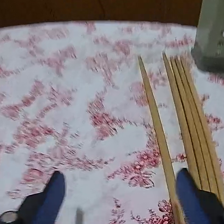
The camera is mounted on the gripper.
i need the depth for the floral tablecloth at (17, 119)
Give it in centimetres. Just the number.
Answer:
21.4
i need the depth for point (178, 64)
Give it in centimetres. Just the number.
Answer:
26.7
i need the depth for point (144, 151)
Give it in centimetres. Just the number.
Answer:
18.5
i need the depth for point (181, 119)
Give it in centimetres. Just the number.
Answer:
20.5
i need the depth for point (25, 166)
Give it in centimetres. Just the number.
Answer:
17.5
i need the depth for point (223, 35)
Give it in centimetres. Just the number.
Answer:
22.2
